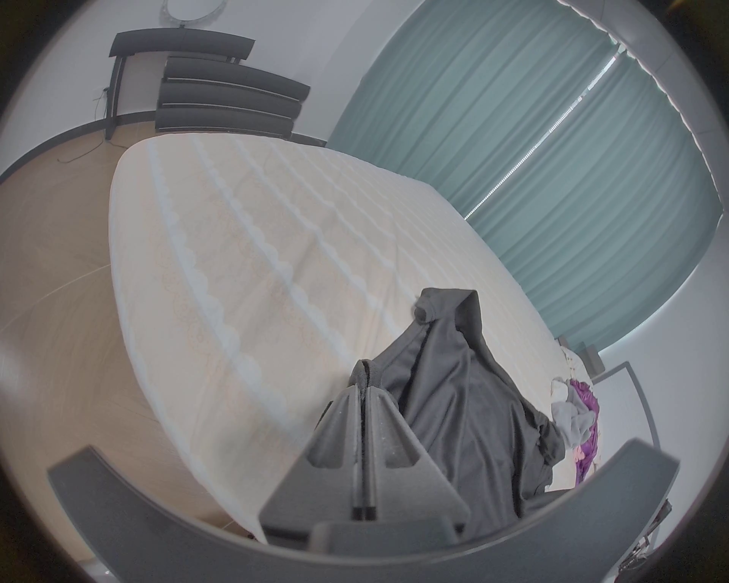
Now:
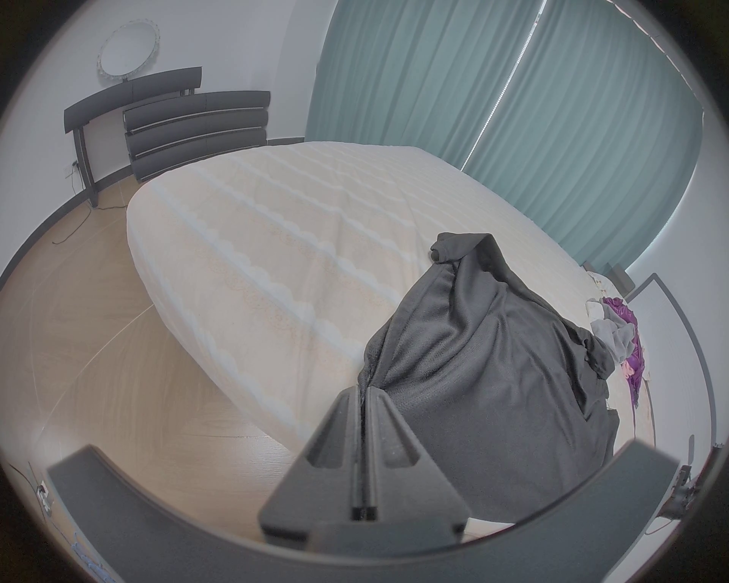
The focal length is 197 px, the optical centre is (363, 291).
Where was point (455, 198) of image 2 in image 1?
[450, 247]
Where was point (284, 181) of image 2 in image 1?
[275, 181]
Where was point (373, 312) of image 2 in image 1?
[307, 361]
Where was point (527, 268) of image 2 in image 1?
[501, 337]
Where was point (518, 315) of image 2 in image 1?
[477, 391]
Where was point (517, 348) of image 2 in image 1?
[464, 430]
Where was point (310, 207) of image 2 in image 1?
[287, 218]
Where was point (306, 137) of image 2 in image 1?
[328, 142]
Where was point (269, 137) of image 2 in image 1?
[294, 130]
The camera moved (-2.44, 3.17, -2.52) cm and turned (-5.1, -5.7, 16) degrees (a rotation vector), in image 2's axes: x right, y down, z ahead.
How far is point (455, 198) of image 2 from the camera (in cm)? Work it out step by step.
In image 1: (450, 247)
Lens distortion: too large to triangulate
Depth by eye ≈ 53.0 cm
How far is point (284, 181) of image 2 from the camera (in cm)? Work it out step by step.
In image 1: (275, 181)
Lens distortion: too large to triangulate
Depth by eye ≈ 29.6 cm
